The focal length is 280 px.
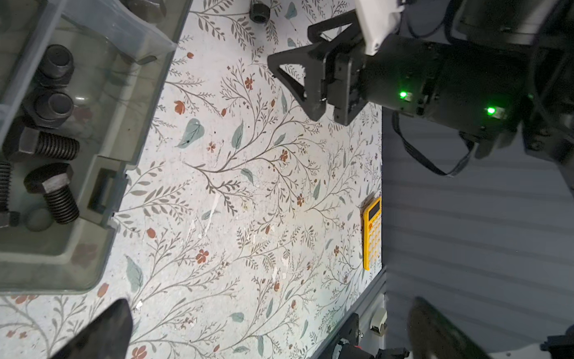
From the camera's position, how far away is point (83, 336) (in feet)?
0.245

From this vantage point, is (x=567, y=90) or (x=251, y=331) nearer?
(x=567, y=90)

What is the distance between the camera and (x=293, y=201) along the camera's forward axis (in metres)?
0.405

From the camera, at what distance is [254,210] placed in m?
0.338

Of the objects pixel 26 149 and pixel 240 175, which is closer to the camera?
pixel 26 149

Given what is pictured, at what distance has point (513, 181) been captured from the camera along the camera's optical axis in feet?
1.997

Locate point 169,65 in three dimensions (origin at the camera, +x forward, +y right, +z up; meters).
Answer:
(0.178, -0.080, 0.072)

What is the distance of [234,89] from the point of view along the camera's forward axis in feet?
0.967

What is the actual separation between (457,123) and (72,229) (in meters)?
0.292

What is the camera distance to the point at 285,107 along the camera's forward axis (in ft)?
1.224

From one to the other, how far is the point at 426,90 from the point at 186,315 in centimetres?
28.4

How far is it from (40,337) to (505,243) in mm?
772

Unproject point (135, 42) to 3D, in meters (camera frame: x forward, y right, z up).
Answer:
(0.177, -0.104, 0.088)

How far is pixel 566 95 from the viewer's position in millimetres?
180

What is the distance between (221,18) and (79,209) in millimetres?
209

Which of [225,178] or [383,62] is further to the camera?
[225,178]

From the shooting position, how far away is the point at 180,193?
25.2 centimetres
